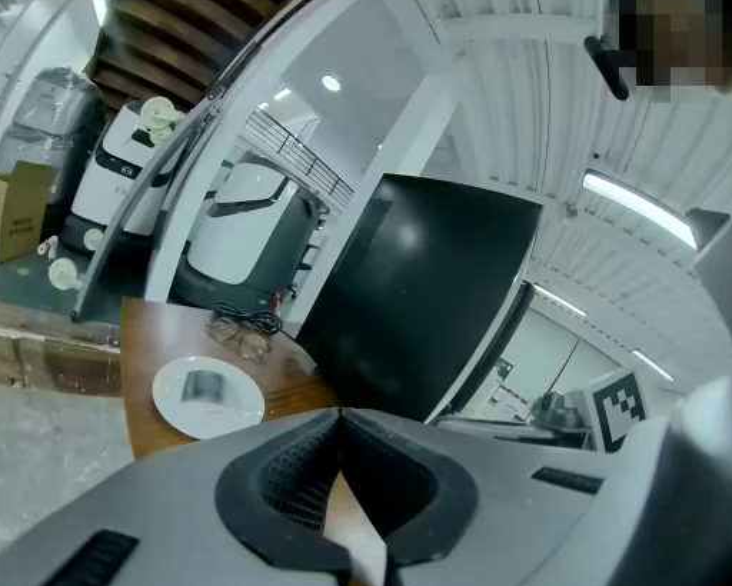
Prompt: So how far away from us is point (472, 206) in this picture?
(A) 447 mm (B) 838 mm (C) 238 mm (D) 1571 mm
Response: A

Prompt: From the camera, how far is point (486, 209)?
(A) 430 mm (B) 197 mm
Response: A

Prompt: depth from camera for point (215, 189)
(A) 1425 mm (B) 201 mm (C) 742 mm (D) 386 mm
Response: A

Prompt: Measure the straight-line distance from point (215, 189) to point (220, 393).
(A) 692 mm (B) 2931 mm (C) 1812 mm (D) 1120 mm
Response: C

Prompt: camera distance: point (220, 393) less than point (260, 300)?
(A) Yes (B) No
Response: A

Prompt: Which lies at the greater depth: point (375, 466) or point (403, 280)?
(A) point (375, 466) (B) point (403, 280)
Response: B

